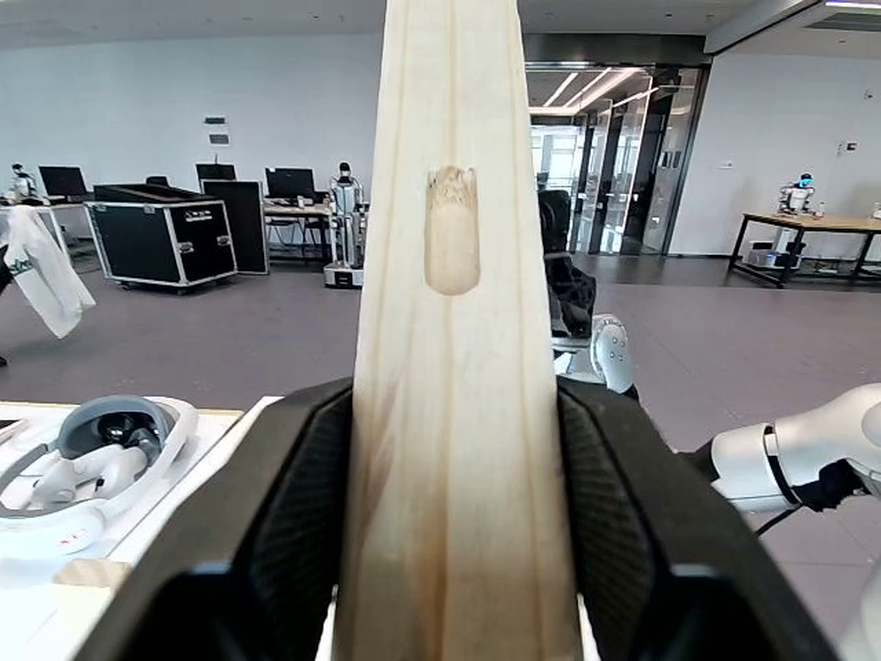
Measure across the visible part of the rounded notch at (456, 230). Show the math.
Actual span ≈ 1.2 cm
Endpoints: (424, 230), (478, 230)
Span in pixels = 478 − 424 = 54 px
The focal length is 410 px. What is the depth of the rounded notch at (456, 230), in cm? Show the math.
Distance = focal length × actual span / span in pixels = 410 × 1.2 / 54 = 9.1 cm
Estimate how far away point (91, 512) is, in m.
0.502
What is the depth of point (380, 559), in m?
0.072
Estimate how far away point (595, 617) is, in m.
0.063
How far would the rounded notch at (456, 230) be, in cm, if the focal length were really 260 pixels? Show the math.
Distance = focal length × actual span / span in pixels = 260 × 1.2 / 54 = 5.8 cm
